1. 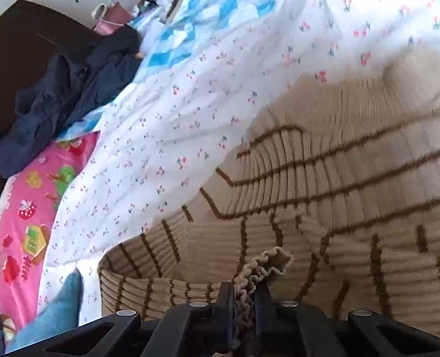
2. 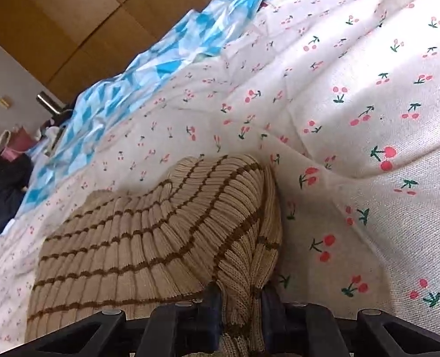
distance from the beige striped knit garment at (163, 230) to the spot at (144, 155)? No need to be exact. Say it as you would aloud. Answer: twenty-four centimetres
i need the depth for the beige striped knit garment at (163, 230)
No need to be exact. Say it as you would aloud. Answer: sixteen centimetres
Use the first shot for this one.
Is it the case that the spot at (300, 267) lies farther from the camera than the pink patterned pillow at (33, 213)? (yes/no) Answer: no
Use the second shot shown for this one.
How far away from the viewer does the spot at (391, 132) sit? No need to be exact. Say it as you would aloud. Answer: sixteen centimetres
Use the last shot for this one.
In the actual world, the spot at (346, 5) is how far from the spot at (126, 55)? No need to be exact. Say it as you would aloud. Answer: two hundred ten centimetres
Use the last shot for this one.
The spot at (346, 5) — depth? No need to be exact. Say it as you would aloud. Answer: twenty-eight centimetres
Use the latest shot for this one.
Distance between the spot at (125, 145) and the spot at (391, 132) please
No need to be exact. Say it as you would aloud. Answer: thirty-three centimetres
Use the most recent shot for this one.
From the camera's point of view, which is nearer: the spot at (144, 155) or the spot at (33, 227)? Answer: the spot at (144, 155)
